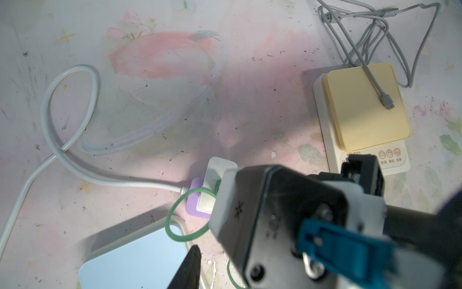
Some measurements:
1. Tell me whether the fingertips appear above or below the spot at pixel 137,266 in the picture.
Above
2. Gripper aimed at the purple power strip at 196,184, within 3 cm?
Nope
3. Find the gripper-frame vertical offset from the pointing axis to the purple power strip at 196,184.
Down: 3.9 cm
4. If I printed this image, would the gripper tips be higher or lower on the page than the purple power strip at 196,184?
Lower
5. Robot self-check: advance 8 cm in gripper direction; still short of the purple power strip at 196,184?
Yep
